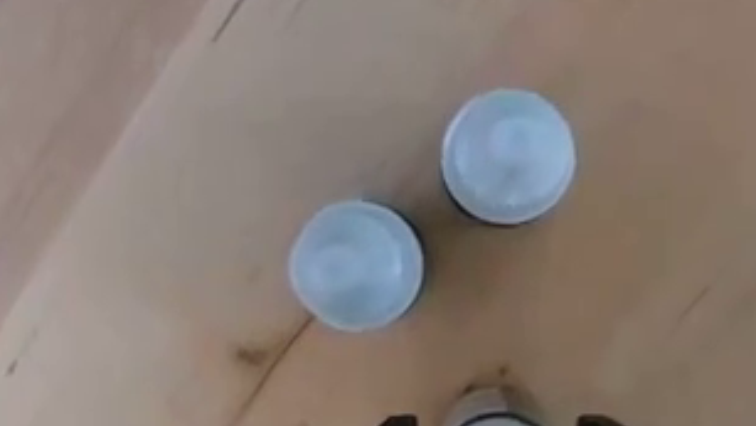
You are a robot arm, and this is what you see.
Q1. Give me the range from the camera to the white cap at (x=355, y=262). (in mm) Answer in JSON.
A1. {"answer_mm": 97}

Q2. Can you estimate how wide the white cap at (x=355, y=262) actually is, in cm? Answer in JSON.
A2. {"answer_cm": 1.7}

